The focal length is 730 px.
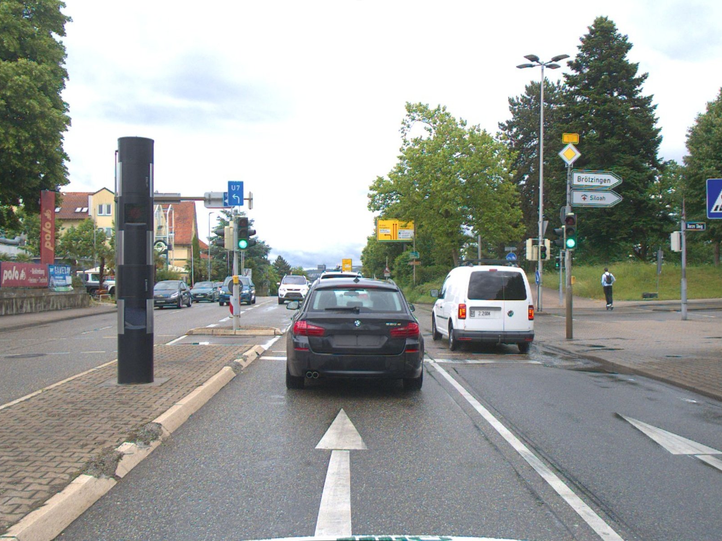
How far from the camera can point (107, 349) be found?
50.6 feet

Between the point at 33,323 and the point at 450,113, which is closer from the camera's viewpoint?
the point at 33,323

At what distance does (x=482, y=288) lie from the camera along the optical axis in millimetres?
14870

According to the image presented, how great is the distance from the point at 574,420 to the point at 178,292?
32401 millimetres

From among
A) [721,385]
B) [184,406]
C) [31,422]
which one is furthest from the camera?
[721,385]

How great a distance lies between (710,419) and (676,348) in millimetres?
7627

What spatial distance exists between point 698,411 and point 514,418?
7.65 feet

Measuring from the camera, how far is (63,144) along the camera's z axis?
38.1 meters

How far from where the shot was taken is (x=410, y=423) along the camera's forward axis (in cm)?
776

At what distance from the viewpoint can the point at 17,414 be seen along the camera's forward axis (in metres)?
7.17

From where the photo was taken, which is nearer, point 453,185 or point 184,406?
point 184,406

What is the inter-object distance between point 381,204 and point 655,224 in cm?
2078

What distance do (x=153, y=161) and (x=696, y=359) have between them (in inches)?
384

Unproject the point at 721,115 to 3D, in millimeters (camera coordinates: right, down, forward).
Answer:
(25484, -10472, 51582)

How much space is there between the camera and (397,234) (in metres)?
67.5

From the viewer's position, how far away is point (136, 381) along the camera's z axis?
30.2 feet

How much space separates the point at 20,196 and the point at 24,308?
42.4 feet

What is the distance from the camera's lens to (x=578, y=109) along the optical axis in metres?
56.5

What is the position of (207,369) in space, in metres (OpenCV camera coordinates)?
(-2.31, 1.41, 10.91)

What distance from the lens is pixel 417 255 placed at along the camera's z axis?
57802 millimetres

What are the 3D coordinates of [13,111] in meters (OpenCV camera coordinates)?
(-16.63, -7.27, 34.74)

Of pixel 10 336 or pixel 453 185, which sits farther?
pixel 453 185

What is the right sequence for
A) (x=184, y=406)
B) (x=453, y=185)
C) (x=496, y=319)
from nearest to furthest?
(x=184, y=406) → (x=496, y=319) → (x=453, y=185)
